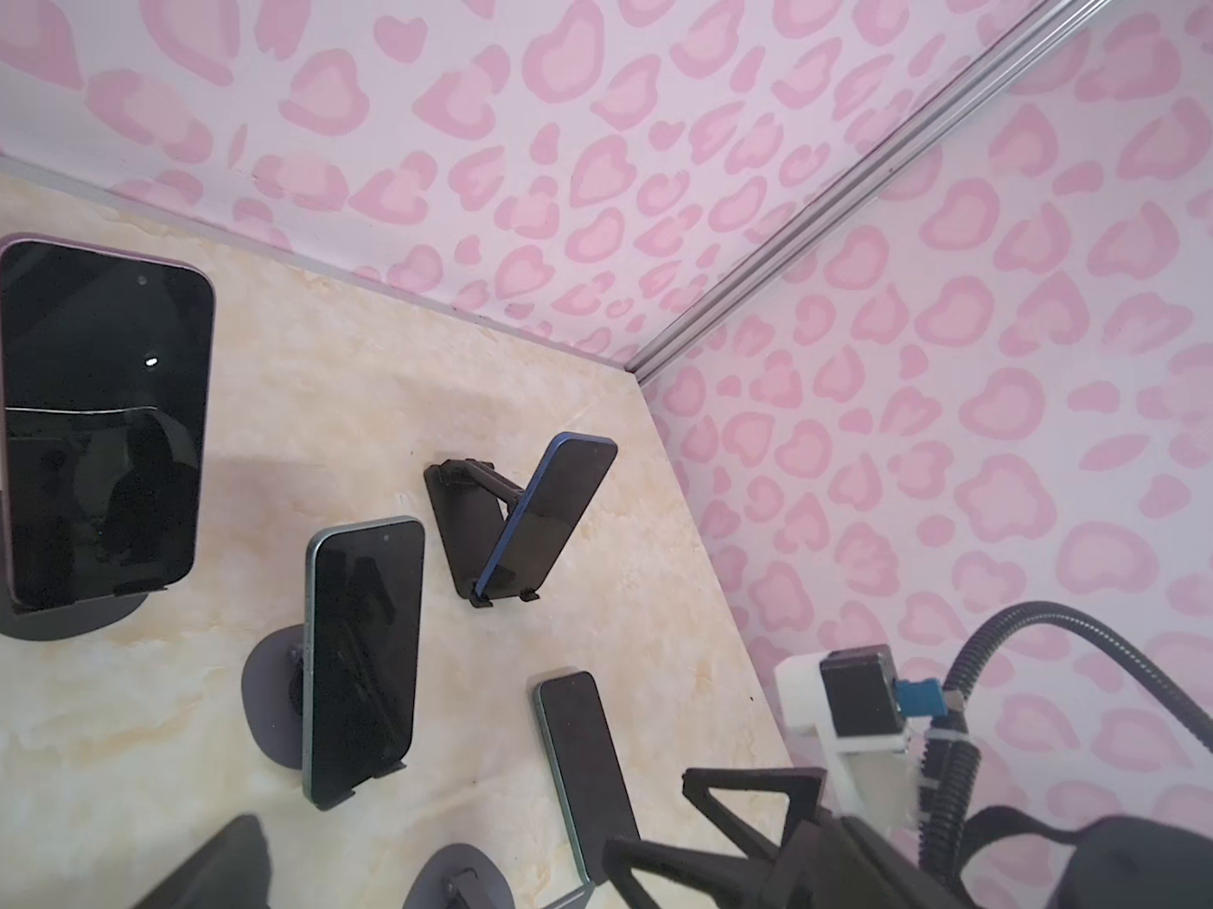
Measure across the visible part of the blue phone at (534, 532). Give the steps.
Actual size ≈ 14.6 cm
Endpoints: (497, 597), (591, 435)
Apparent size = √((591 − 497)² + (597 − 435)²) = 187 px
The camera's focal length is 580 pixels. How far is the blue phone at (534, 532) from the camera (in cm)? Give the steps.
Depth = focal length × actual size / apparent size = 580 × 14.6 / 187 = 45.3 cm
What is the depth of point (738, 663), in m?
0.719
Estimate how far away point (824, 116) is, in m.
0.609
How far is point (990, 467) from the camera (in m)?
0.627
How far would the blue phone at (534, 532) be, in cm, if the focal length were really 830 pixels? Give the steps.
Depth = focal length × actual size / apparent size = 830 × 14.6 / 187 = 64.8 cm
